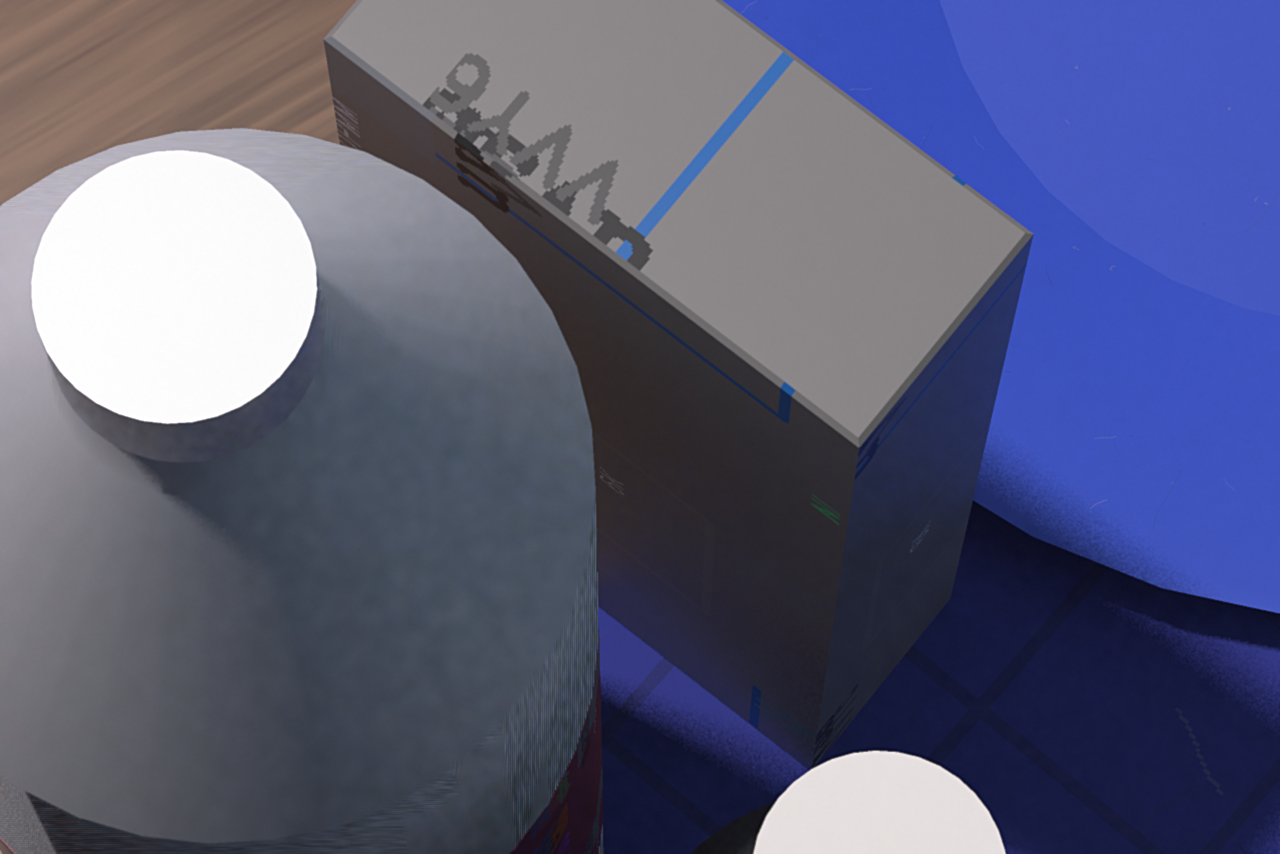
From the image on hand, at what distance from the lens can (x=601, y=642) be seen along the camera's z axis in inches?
35.67

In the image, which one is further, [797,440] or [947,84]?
[947,84]

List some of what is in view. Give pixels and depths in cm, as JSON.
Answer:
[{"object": "box", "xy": [722, 319], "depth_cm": 71.7}]

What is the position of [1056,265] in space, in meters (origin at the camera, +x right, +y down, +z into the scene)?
(0.067, -0.026, 0.916)

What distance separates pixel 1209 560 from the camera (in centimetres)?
89.1

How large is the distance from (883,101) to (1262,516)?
0.093 m

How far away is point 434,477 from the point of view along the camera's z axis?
0.640m

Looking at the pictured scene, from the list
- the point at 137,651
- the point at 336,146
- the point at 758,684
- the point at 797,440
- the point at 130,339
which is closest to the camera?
the point at 130,339

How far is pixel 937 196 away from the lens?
28.39 inches

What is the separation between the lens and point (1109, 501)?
895 millimetres

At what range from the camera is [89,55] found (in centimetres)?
93.3

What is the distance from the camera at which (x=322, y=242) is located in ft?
2.082

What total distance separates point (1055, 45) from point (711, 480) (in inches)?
6.81

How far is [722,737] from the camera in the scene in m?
0.902

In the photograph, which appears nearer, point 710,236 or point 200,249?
point 200,249

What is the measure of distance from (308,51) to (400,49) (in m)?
0.209

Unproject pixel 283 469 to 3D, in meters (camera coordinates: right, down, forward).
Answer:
(-0.039, 0.005, 0.619)
